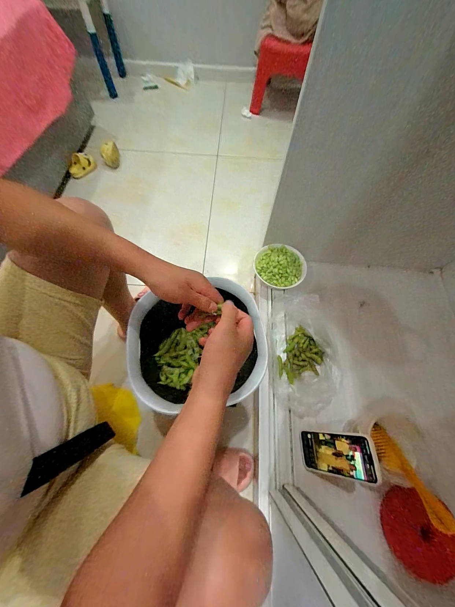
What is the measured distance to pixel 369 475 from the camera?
1.324ft

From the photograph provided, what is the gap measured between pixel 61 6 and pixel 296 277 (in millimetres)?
1599

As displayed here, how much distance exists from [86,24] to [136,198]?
90.1 cm

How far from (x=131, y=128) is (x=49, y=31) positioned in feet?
1.960

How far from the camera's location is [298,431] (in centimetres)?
55.4

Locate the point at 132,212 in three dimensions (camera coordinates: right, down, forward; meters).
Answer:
(-0.453, -0.434, 1.075)

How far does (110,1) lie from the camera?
1.279m

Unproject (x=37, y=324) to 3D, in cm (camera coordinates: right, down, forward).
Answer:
(-31.2, 3.5, 37.0)

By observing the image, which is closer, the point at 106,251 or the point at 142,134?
the point at 106,251

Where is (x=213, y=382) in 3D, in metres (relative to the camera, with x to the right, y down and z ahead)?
(-0.015, 0.086, 0.248)

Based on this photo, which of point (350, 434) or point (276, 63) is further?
point (276, 63)

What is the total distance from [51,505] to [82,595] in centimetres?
16.4

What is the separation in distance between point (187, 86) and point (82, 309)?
1662mm

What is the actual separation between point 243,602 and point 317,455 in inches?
13.85

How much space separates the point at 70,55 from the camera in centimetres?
90.9

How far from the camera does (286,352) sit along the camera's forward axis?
61.9cm

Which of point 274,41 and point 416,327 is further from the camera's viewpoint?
point 274,41

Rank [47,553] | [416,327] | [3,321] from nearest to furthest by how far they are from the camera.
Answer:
[47,553] < [3,321] < [416,327]

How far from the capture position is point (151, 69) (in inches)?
52.09

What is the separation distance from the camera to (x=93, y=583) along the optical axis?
16.9 centimetres

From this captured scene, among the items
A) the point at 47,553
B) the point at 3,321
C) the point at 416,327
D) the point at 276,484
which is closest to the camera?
the point at 47,553

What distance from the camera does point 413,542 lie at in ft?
1.461

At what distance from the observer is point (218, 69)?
1405mm
